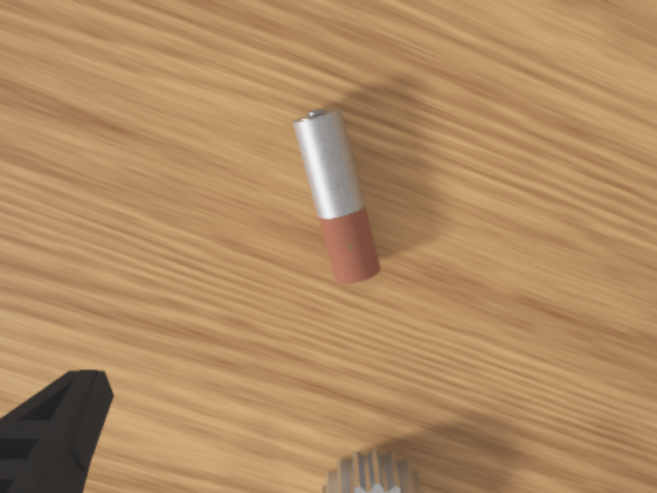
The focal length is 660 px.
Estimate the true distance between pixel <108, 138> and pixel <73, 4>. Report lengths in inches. 1.5 inches
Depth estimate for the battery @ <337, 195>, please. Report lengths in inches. 7.4 inches
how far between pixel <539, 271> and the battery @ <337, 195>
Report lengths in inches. 2.9 inches
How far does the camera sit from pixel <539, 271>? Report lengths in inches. 8.3 inches
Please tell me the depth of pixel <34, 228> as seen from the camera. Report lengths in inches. 8.1 inches
